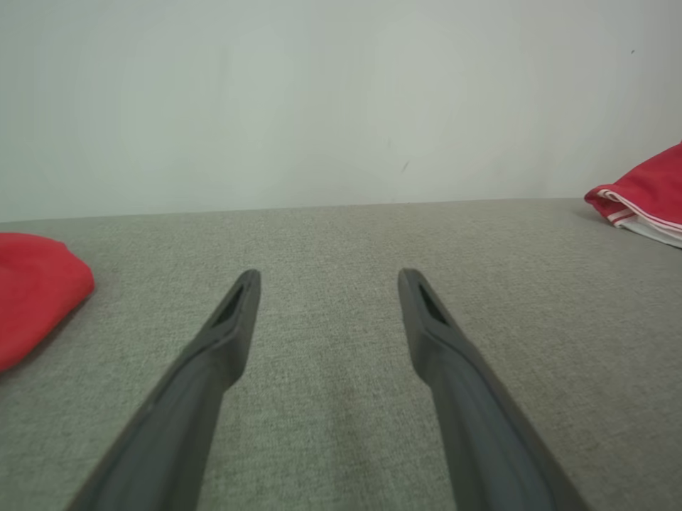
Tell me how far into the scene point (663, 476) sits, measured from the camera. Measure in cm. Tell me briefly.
The range from the camera to point (663, 476) is 13.1 centimetres.
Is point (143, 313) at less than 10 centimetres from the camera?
no
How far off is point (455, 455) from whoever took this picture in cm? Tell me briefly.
The distance from the camera to point (455, 455) is 6.4 centimetres.
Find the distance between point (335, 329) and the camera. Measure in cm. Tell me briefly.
Along the camera's viewing axis, point (335, 329) is 18.2 centimetres out.
